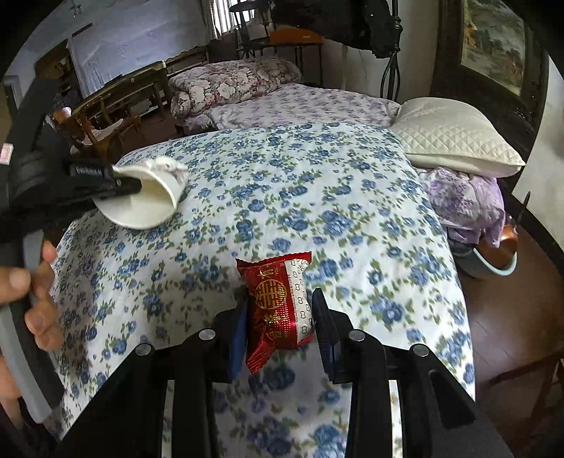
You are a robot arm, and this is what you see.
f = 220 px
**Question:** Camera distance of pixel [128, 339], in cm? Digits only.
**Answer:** 12

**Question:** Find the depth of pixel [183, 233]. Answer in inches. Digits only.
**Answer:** 7

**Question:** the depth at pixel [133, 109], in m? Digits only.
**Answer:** 2.18

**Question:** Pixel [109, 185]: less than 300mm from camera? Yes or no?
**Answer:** Yes

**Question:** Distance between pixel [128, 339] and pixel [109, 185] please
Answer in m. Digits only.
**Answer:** 0.12

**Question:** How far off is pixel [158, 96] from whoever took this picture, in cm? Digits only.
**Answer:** 184

